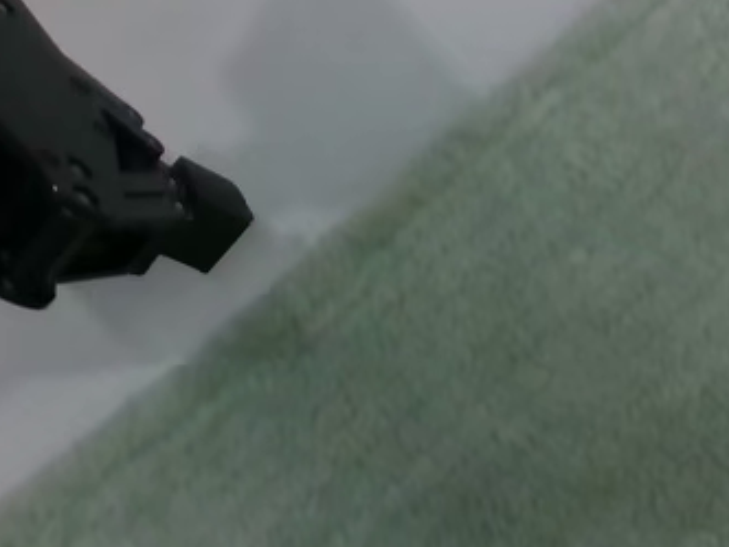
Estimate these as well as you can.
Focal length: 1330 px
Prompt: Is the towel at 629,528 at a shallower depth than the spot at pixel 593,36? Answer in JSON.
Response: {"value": true}

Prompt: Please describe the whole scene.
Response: A black mechanical part, likely the gripper, reaches in from the left over a smooth, pale grey-white surface. A fuzzy, muted green fabric, possibly a towel, fills the lower right, with its edge running diagonally across the view. The picture is a bit blurry, and soft shadows fall on the pale surface.

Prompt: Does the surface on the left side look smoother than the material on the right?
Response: Yes, it looks smoother.

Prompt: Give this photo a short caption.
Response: Black gripper beside green fabric

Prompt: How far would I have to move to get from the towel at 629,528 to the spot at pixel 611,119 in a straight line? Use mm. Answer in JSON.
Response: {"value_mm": 113}

